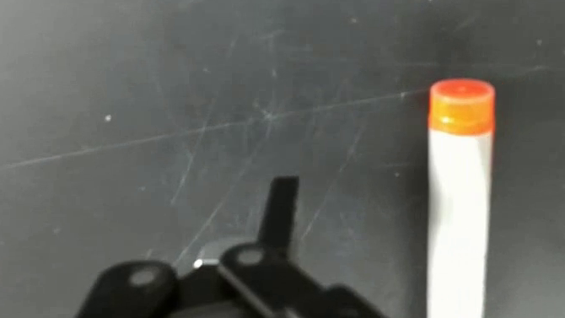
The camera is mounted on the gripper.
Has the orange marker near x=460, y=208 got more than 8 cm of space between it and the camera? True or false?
True.
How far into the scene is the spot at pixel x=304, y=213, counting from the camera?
18.0 cm.
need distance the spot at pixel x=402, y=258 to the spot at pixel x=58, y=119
10.5 cm.
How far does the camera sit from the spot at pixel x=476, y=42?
15.7 cm.
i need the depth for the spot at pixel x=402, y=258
18.7 cm.
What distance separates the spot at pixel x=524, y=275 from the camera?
19.1 cm.
